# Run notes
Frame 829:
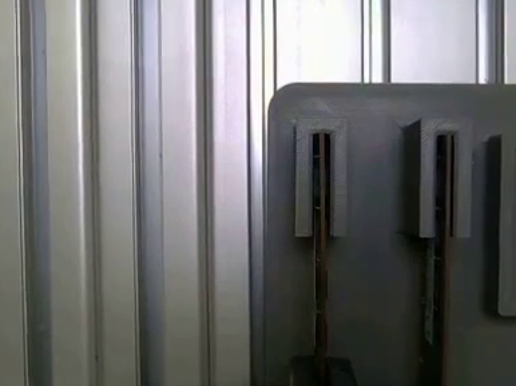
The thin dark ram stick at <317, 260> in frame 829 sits 170 millimetres from the camera.
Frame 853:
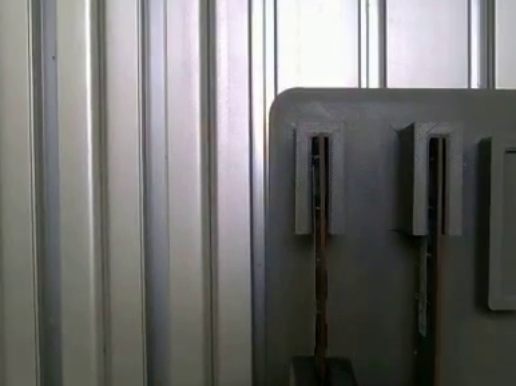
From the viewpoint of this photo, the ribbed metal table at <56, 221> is 194 millimetres away.
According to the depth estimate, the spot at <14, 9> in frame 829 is 187 millimetres from the camera.
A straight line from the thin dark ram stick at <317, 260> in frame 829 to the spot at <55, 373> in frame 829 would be 100 millimetres long.
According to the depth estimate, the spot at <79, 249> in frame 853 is 193 millimetres from the camera.
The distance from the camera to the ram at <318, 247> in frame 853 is 173 millimetres.
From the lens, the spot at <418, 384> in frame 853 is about 178 millimetres away.
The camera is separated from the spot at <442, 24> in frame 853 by 186 millimetres.
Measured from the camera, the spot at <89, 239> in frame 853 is 193 millimetres away.
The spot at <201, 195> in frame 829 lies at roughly 182 millimetres from the camera.
